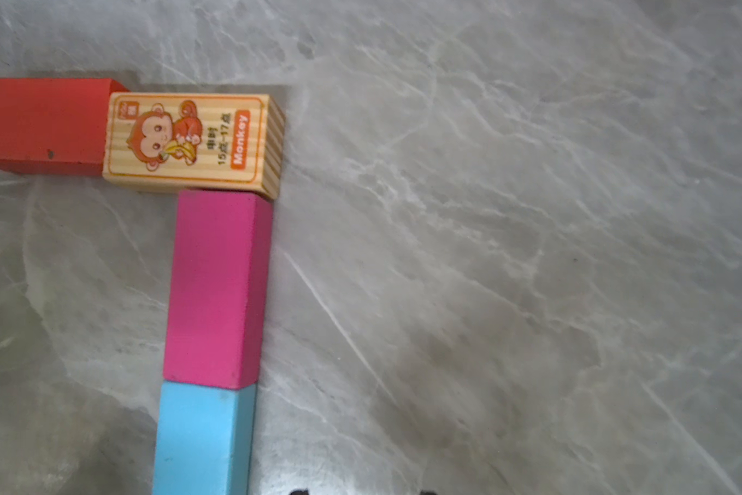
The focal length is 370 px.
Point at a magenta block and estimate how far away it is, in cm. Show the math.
Location: (215, 321)
Endpoints: (171, 285), (265, 293)
Apparent size = √((265 − 171)² + (293 − 285)²) = 94 px
Physical size ≈ 3.2 cm
Distance = focal length × physical size / apparent size = 370 × 3.2 / 94 = 12.6 cm
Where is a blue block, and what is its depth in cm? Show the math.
Location: (204, 435)
Endpoints: (154, 473), (247, 481)
Apparent size = √((247 − 154)² + (481 − 473)²) = 93 px
Physical size ≈ 3.2 cm
Distance = focal length × physical size / apparent size = 370 × 3.2 / 93 = 12.7 cm
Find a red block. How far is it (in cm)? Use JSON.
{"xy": [36, 120], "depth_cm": 13.6}
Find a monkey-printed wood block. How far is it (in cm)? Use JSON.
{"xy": [182, 141], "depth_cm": 12.6}
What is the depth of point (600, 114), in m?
0.12
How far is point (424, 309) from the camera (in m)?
0.13
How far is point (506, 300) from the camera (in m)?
0.12
